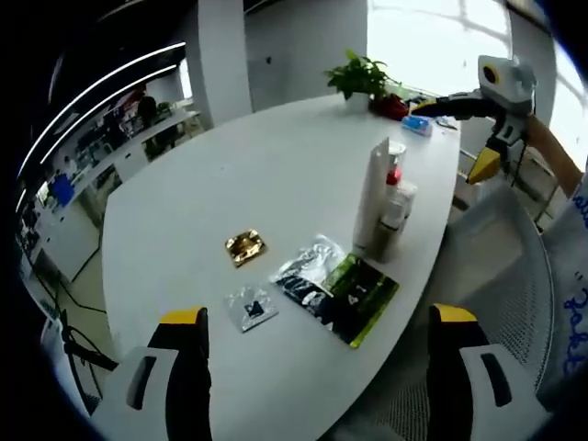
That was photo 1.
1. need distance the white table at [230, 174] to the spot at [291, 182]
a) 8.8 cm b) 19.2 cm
b) 19.2 cm
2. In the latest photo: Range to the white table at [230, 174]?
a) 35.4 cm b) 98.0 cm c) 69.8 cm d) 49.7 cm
d) 49.7 cm
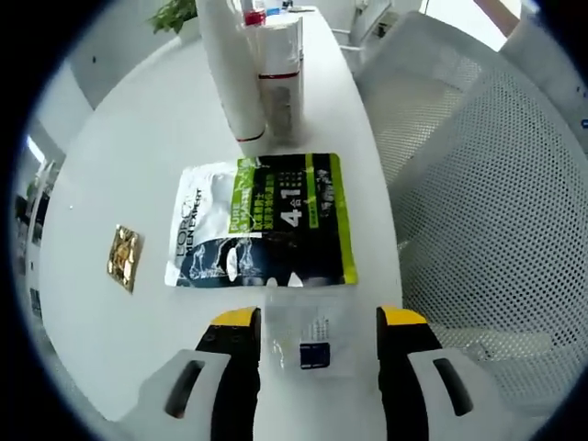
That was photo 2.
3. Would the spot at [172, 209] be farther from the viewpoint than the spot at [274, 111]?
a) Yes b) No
a) Yes
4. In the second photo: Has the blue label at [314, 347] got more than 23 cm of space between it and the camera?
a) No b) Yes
a) No
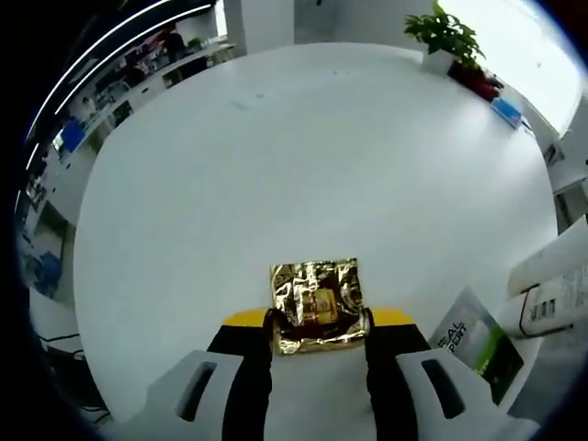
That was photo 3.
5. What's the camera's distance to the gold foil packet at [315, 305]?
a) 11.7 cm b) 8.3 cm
a) 11.7 cm
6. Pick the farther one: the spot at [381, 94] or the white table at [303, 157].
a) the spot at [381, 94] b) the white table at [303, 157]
a) the spot at [381, 94]
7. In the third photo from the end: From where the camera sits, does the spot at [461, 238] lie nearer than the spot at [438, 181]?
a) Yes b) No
a) Yes
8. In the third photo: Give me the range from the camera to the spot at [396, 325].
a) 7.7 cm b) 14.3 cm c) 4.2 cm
a) 7.7 cm
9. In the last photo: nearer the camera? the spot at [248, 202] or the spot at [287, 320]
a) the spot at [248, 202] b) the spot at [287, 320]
b) the spot at [287, 320]
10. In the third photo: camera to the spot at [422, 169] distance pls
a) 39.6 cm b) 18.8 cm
b) 18.8 cm
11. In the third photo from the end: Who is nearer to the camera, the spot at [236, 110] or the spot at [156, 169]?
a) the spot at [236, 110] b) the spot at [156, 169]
b) the spot at [156, 169]
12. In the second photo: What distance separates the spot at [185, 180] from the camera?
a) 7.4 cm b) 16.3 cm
b) 16.3 cm
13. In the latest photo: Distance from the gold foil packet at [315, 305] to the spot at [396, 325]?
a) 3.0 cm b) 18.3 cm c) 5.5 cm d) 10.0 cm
c) 5.5 cm
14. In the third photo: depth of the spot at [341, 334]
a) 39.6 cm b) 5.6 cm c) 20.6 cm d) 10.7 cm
d) 10.7 cm
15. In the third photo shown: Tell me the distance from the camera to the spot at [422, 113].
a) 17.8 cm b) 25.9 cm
b) 25.9 cm
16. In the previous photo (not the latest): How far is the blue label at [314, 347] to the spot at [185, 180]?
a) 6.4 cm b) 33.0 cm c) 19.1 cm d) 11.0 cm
c) 19.1 cm
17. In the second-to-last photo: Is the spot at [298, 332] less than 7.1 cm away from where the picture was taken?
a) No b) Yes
a) No
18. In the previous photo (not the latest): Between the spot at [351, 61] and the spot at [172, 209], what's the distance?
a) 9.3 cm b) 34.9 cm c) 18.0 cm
b) 34.9 cm
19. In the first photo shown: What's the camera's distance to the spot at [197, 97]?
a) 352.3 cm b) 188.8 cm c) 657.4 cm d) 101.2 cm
b) 188.8 cm
